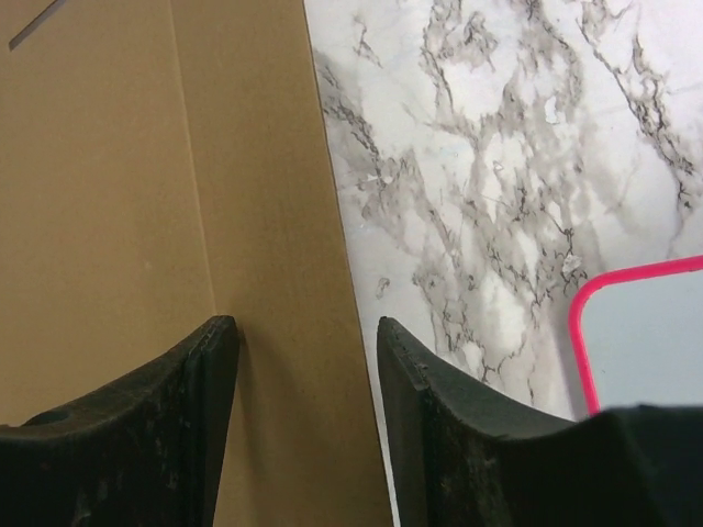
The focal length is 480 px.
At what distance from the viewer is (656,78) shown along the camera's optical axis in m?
0.275

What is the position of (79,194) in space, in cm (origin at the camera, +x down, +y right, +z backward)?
(-2.9, -11.5, -19.4)

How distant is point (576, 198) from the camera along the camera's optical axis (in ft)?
0.885

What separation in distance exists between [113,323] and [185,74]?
0.324 feet

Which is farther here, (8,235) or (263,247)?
(8,235)

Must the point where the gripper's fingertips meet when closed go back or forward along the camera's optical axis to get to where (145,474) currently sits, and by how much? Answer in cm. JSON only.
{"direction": "back", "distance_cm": 7.8}

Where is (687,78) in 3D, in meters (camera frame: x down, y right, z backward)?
(-0.103, 0.187, -0.275)

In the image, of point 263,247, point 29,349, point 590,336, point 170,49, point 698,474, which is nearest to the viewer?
point 698,474

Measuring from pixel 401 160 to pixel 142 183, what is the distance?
0.145m

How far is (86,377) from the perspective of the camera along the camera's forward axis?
190 mm

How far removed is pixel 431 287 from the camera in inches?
10.43

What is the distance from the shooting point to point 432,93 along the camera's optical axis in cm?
27.3

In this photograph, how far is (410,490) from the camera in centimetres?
9.0

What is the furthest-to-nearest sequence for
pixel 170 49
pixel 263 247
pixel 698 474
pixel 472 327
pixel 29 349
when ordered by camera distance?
1. pixel 472 327
2. pixel 29 349
3. pixel 170 49
4. pixel 263 247
5. pixel 698 474

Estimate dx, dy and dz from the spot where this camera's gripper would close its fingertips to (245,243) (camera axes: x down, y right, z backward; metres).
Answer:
(-0.026, -0.020, -0.002)

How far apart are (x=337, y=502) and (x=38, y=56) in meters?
0.229

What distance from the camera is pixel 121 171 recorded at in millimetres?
182

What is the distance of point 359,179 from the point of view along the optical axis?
26.9 centimetres

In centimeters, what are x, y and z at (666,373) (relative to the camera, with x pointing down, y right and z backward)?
(4.8, 13.7, -21.4)

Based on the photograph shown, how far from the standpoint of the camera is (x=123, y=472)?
0.063 m

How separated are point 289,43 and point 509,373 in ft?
0.661

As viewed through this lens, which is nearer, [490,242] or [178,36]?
[178,36]

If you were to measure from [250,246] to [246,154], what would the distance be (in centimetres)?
3.0

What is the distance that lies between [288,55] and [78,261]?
0.404 feet

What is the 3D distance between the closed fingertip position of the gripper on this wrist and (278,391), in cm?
2.1

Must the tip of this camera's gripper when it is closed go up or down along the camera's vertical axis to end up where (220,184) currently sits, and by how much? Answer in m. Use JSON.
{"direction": "up", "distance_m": 0.046}
